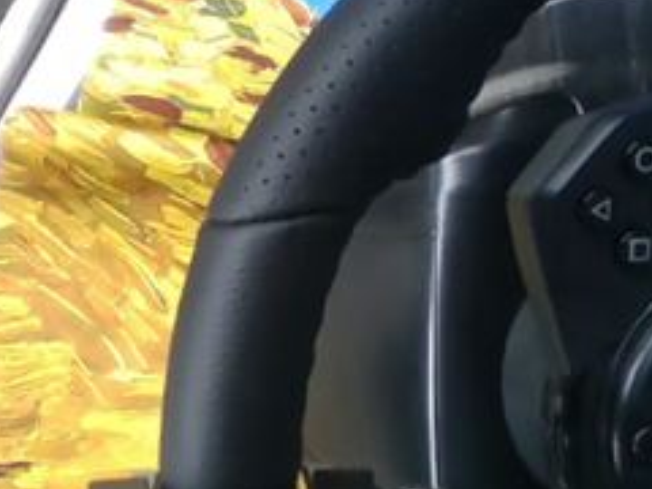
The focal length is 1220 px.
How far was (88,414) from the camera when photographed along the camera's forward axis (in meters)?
0.601

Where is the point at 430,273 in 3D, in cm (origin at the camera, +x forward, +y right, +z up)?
(32.4, 2.7, -0.7)

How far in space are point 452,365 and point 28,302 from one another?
340 mm

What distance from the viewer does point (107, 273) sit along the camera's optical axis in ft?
1.924

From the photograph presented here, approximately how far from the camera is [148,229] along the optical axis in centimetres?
56.9

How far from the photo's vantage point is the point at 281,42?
20.71 inches

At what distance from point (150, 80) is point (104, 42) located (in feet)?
0.112

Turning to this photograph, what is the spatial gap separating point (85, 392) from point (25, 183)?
10.6 cm

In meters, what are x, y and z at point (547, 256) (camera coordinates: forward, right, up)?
(0.251, 0.044, -0.002)

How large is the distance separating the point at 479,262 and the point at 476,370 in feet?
0.093

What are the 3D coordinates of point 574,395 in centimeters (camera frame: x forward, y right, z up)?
(25.8, 5.1, -3.1)

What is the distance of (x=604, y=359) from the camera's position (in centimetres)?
25.6

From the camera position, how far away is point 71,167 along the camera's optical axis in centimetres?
56.9

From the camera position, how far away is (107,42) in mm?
569

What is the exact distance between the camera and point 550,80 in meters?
0.311

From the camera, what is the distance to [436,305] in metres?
0.324
